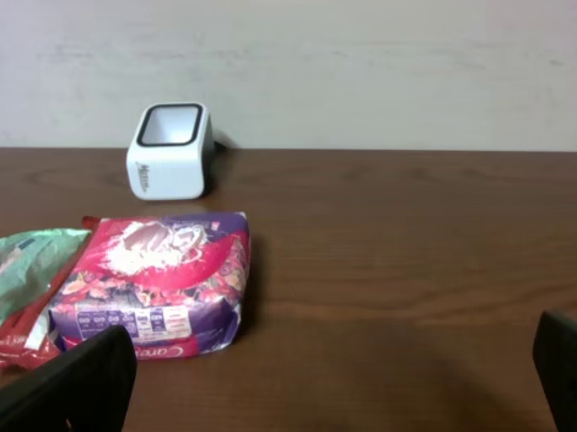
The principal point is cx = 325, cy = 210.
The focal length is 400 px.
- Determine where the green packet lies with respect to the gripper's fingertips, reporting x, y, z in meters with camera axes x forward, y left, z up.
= (0.233, 0.246, -0.003)
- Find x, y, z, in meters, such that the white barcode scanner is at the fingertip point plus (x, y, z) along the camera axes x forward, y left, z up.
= (0.370, 0.178, 0.109)
